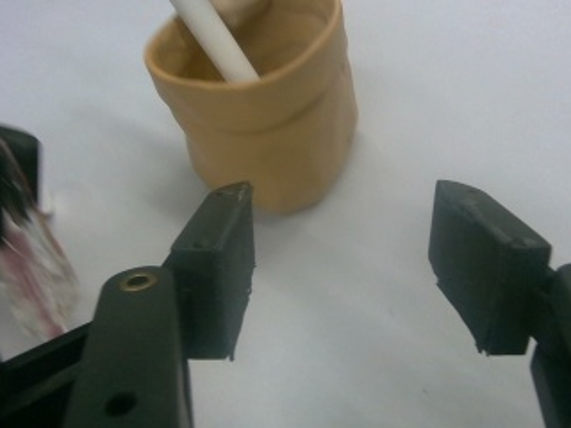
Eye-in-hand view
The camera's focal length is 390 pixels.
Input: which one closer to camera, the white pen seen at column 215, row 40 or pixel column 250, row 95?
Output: pixel column 250, row 95
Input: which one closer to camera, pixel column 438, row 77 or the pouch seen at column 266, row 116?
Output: pouch seen at column 266, row 116
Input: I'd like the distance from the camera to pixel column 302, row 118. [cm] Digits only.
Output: 13.9
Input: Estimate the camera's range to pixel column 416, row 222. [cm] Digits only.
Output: 17.2
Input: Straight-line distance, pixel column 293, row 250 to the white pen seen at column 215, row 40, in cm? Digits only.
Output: 9.2
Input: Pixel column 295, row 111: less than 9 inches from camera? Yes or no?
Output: Yes
